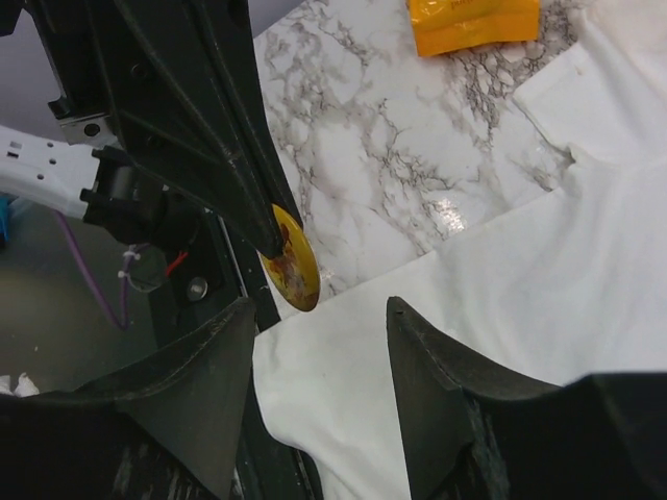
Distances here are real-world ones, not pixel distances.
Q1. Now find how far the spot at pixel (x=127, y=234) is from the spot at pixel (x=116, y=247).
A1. 0.168 meters

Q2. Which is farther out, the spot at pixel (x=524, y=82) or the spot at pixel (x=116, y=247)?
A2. the spot at pixel (x=116, y=247)

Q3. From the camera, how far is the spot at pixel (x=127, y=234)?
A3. 0.445 meters

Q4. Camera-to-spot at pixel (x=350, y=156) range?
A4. 0.478 meters

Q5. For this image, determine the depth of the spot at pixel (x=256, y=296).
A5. 0.471 meters

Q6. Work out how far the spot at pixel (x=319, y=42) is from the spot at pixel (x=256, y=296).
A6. 0.358 meters

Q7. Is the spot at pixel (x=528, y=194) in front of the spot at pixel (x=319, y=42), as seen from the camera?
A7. yes

